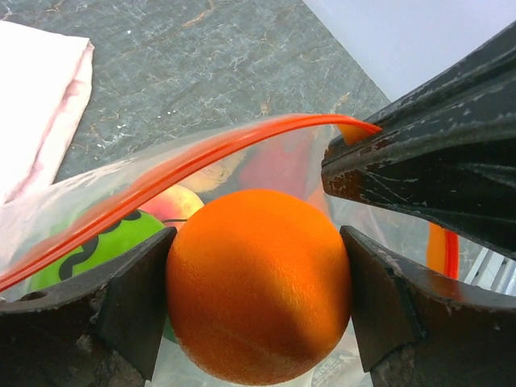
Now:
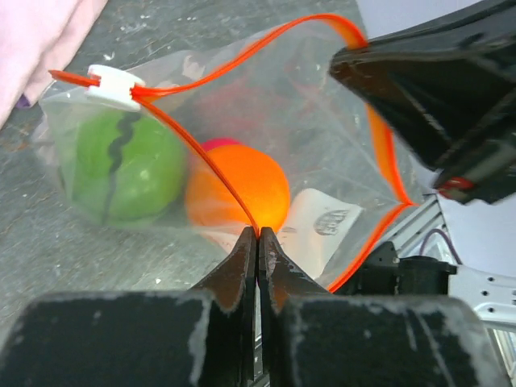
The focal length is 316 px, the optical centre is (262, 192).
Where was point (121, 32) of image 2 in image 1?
[98, 149]
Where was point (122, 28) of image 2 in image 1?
[99, 145]
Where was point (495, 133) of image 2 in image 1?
moved
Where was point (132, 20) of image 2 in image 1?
[108, 134]
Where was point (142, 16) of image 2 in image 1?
[118, 126]
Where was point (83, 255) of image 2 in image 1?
out of view
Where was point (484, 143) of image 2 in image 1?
moved
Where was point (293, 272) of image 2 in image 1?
on the gripper
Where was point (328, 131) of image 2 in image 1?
hidden
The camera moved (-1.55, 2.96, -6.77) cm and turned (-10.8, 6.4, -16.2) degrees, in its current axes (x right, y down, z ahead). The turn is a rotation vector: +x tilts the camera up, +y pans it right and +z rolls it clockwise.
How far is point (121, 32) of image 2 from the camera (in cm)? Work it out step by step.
In image 1: (98, 149)
Lens distortion: small
With the camera's turn undone = (98, 149) rotated by (10.8, -6.4, 16.2) degrees = (69, 25)
Disparity in x = 69 - 121 = -52 px
Pixels from centre = 69 - 262 = -193 px
Depth = (focal length × move right - pixels from centre × move ahead) / disparity = (316 × (-1.55) - (-193) × (-6.77)) / (-52) = (-489.8 - 1306.61) / (-52) = -1796.41 / (-52) = 34.5 cm
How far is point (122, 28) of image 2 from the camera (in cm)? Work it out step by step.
In image 1: (99, 145)
Lens distortion: small
With the camera's turn undone = (99, 145) rotated by (10.8, -6.4, 16.2) degrees = (71, 21)
Disparity in x = 71 - 122 = -51 px
Pixels from centre = 71 - 262 = -191 px
Depth = (focal length × move right - pixels from centre × move ahead) / disparity = (316 × (-1.55) - (-191) × (-6.77)) / (-51) = (-489.8 - 1293.07) / (-51) = -1782.87 / (-51) = 35.0 cm
